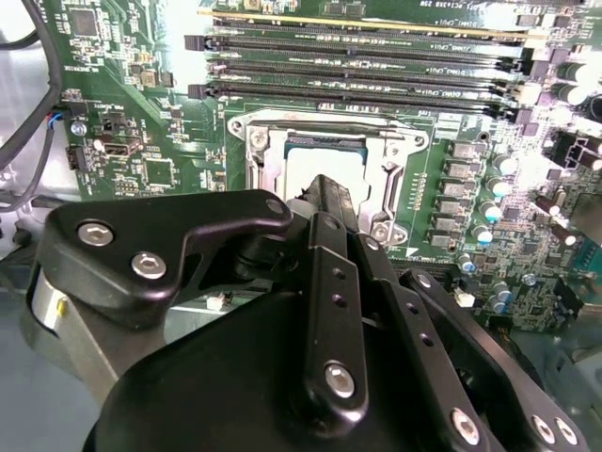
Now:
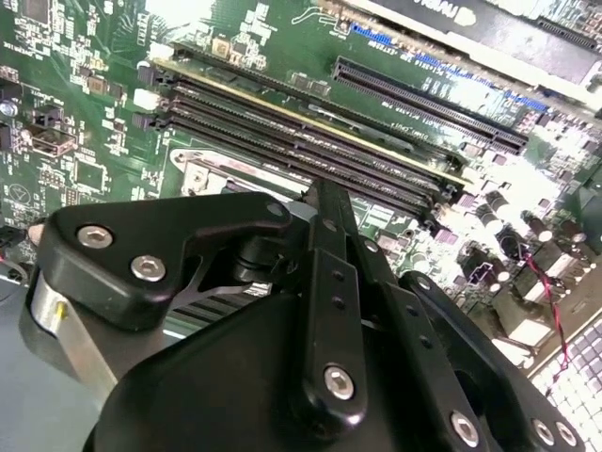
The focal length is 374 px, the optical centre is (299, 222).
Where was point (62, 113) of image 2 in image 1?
[124, 117]
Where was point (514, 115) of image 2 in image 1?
out of view
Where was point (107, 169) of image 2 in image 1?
[173, 160]
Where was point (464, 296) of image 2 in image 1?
[563, 190]
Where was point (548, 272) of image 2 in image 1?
out of view
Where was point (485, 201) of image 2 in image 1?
[558, 77]
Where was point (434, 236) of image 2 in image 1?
[514, 123]
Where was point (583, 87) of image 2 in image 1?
out of view
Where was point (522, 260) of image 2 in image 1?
out of view
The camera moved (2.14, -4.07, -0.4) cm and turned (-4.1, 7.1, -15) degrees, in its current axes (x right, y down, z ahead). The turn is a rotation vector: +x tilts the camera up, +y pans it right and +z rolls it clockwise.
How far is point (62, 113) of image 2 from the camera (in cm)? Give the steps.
Same point in image 1: (124, 117)
Lens distortion: small
Corrected for the turn = (124, 117) rotated by (4.1, -7.1, 15) degrees = (99, 27)
Shift in y = 27 - 113 = -86 px
Pixels from centre = 27 - 222 = -195 px
Depth = (focal length × move down - pixels from centre × move ahead) / shift = (374 × (-4.07) - (-195) × (-0.4)) / (-86) = (-1522.18 - 78) / (-86) = -1600.18 / (-86) = 18.6 cm
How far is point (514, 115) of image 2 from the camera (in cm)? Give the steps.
Same point in image 1: out of view, so can't triangulate
Estimated depth ≈ 16.6 cm
